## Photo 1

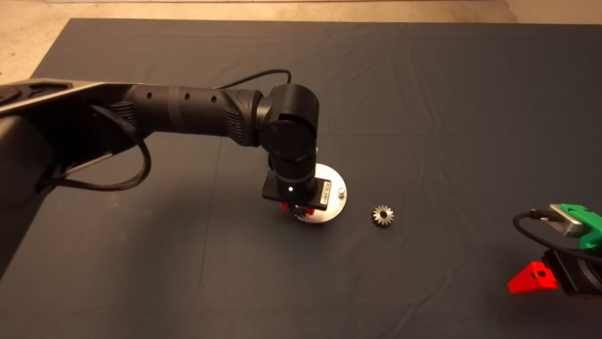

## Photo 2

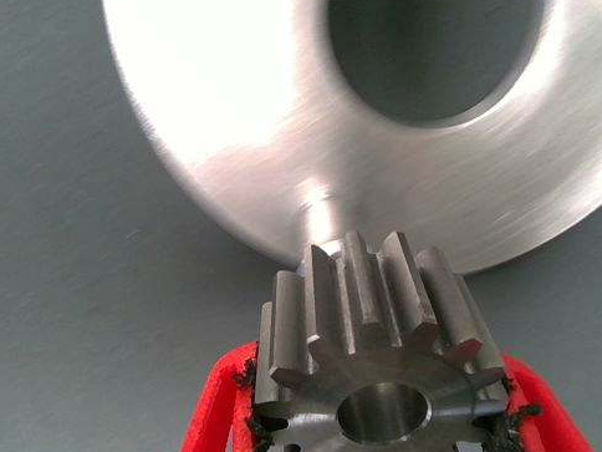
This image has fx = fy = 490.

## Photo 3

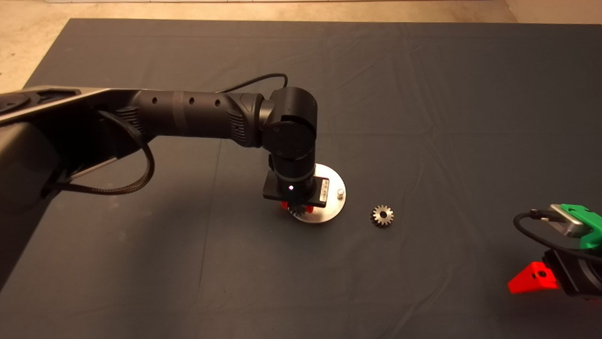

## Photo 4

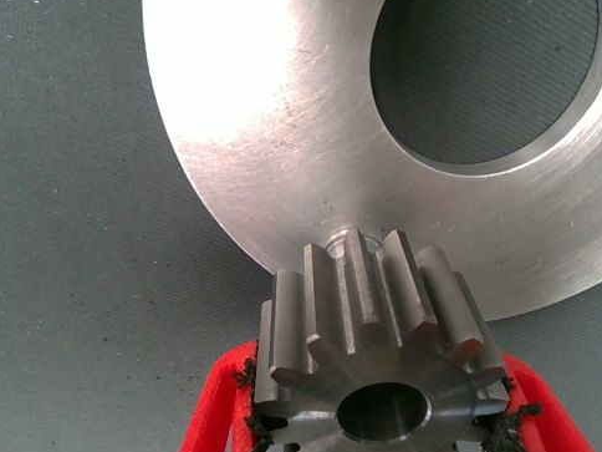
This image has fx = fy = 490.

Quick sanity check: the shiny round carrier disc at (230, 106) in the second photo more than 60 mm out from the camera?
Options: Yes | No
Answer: Yes
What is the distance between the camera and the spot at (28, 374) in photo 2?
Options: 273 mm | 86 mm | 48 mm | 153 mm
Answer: 153 mm
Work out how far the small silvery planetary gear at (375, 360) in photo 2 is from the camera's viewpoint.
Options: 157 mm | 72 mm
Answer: 72 mm
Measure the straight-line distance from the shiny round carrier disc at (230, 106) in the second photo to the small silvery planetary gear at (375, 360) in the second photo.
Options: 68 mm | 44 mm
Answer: 68 mm
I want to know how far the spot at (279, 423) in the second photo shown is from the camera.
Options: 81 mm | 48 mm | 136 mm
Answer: 81 mm
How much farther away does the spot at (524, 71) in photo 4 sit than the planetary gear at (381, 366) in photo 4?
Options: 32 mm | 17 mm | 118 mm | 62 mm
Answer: 32 mm
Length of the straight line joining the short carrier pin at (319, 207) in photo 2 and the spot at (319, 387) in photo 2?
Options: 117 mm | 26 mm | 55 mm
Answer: 55 mm
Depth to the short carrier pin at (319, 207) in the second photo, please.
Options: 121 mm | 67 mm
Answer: 121 mm
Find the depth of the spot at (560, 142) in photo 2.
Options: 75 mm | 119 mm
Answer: 119 mm
